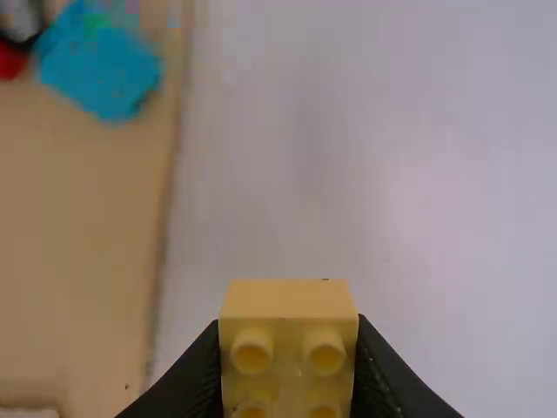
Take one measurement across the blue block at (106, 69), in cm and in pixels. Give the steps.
Real size ≈ 4.4 cm
Opposite edges: (47, 30), (145, 96)
Size in the image = sqrt((145 - 47)^2 + (96 - 30)^2) = 118 px
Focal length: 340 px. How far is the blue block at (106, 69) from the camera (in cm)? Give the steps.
Depth = focal length * real size / size in the image = 340 * 4.4 / 118 = 12.7 cm
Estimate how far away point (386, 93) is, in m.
0.135
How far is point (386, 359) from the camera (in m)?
0.067
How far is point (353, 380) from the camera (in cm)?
7.9
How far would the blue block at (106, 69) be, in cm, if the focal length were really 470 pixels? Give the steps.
Depth = focal length * real size / size in the image = 470 * 4.4 / 118 = 17.5 cm
